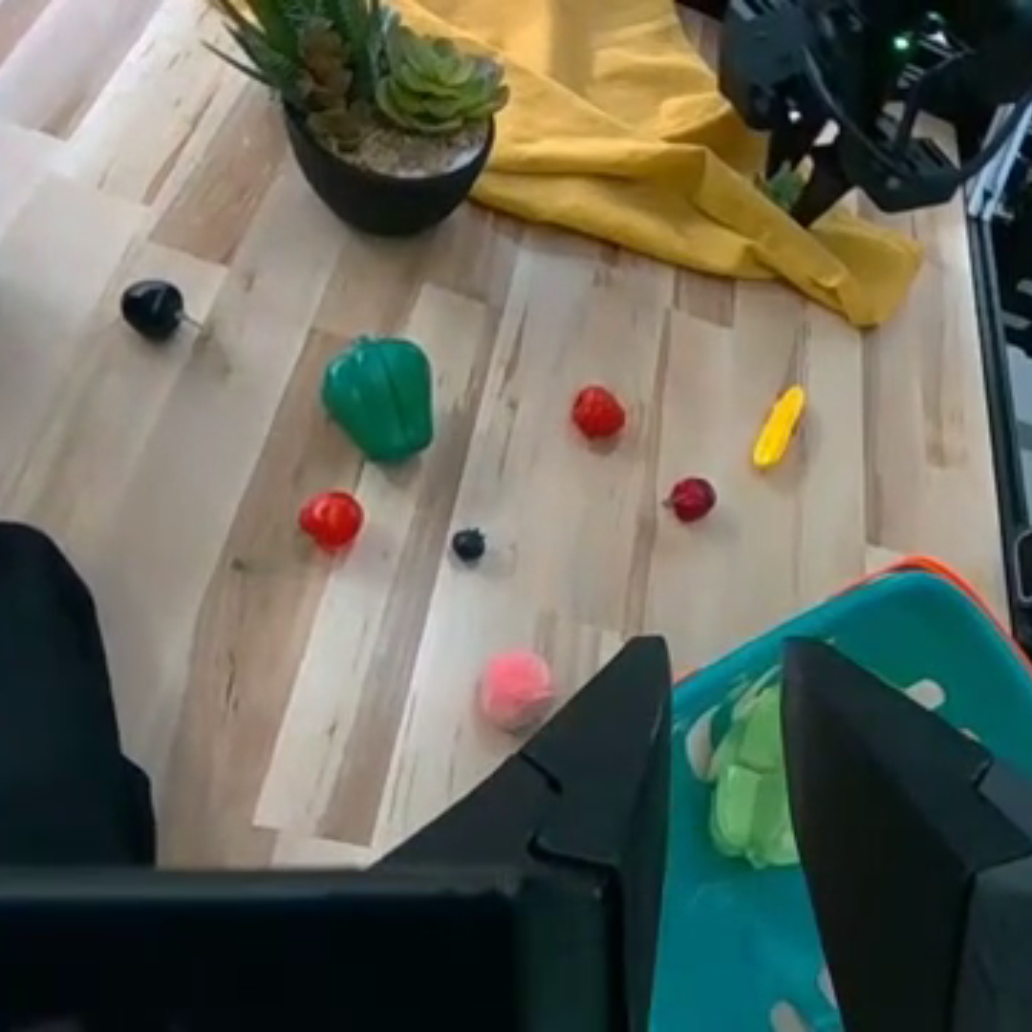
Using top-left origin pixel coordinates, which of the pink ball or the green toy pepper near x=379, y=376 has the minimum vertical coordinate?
the green toy pepper
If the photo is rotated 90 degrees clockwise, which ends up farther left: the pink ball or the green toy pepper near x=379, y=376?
the pink ball
